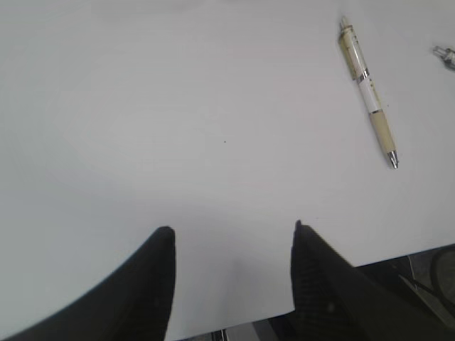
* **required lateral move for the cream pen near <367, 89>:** right
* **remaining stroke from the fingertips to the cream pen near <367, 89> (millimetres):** 223
